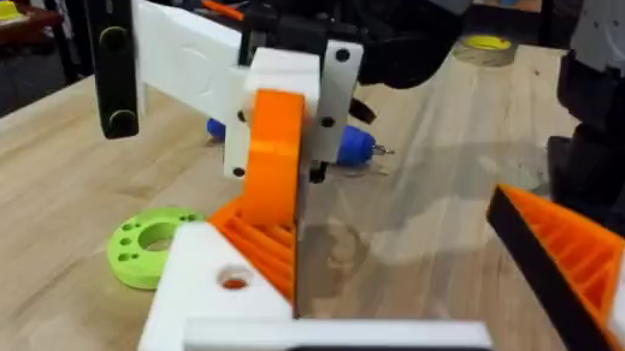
Okay, the surface at (584, 167) versus the bright green disc at (148, 248): which one's closer to the camera?
The bright green disc at (148, 248), I think.
Which lies at the greater depth: the surface at (569, 194) or the surface at (33, 285)?
The surface at (569, 194) sits farther back.
Say the depth of the blue screwdriver at (355, 144).
The blue screwdriver at (355, 144) sits about 48.3 cm away.
